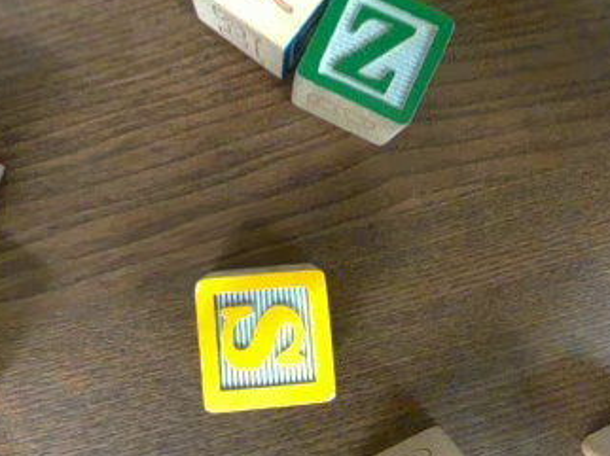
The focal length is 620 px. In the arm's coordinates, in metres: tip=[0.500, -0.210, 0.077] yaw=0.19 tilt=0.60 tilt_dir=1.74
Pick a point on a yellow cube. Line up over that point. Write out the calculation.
Yellow cube: at (262, 307)
Going straight down, the gripper lands at: (282, 353)
Error right in the picture ≈ -0.005 m
Error up in the picture ≈ 0.011 m
Picture right, in the arm's axes = (cos(yaw), sin(yaw)) = (cos(0.19), sin(0.19)) = (0.982, 0.189)
Picture up, in the arm's axes = (-sin(yaw), cos(yaw)) = (-0.189, 0.982)
Move = error right · picture right + error up · picture up = -0.005 · (0.982, 0.189) + 0.011 · (-0.189, 0.982) = (-0.007, 0.010) m
Goal = tip + move = (0.500, -0.210) + (-0.007, 0.010) = (0.493, -0.200) m
Distance to move = √((-0.007)² + 0.010²) = 0.012 m
Lined up before moving (within 0.02 m)? 0.012 < 0.02, so yes
